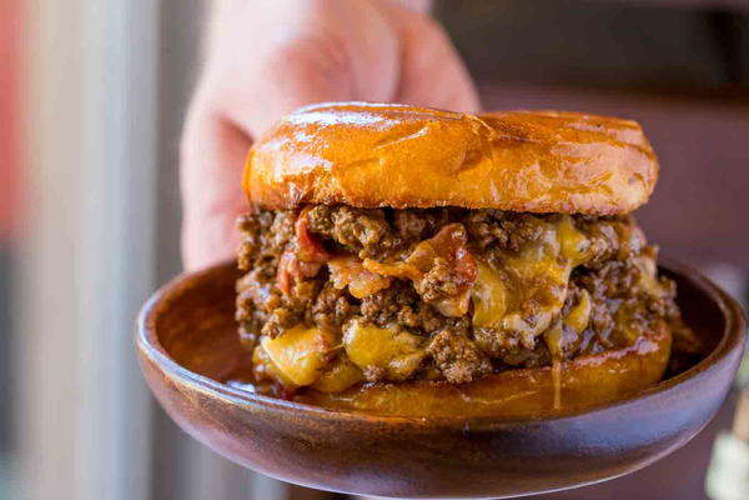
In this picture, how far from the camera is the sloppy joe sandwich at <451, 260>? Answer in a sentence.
It's 34.8 centimetres away.

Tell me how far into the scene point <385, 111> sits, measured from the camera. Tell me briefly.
34.7 centimetres.

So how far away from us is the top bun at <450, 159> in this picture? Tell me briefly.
About 33.7 centimetres from the camera.

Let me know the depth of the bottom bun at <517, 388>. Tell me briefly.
Estimated at 34.8 centimetres.

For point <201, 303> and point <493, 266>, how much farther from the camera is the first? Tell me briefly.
7.0 centimetres.

